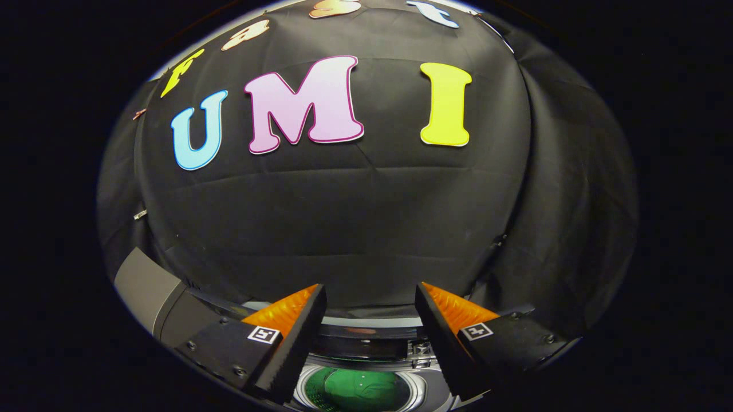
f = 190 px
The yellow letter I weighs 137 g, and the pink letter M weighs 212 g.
**Compute the depth of point (497, 257) in camera coordinates. Use cm.**
72.8 centimetres.

**Let me know whether point (251, 195) is farther from the camera than 30 centimetres. Yes or no?**
Yes.

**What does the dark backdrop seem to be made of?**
Black fabric

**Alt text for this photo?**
A fisheye view past two gripper fingers shows colourful letters on a black cloth.

**Depth of the small square marker located at (264, 334) from the viewer? Use cm.**
6.1 centimetres.

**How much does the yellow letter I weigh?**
The yellow letter I weighs 137 g.

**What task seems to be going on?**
Arranging letter cutouts into words

